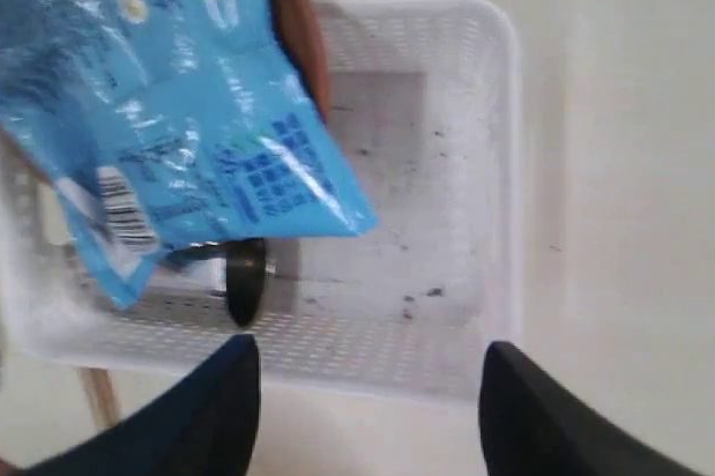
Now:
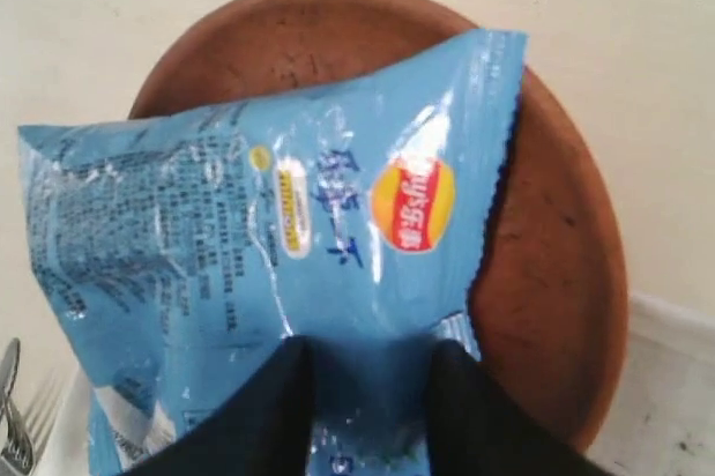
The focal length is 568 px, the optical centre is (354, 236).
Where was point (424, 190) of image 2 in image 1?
out of view
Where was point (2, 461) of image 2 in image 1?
out of view
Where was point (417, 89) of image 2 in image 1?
out of view
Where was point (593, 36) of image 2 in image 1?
out of view
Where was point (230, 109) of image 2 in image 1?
out of view
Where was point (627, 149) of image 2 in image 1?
out of view
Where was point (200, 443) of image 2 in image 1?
on the gripper
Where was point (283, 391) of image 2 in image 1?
on the gripper
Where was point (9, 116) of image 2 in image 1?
out of view
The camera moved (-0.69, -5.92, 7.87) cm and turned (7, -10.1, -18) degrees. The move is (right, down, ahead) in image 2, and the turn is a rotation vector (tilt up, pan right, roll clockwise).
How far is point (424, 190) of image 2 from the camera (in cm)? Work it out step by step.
Same point in image 1: out of view, so can't triangulate
Depth by eye ≈ 12.1 cm
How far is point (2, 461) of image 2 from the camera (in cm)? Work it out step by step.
Same point in image 1: out of view, so can't triangulate
Depth by eye ≈ 31.4 cm
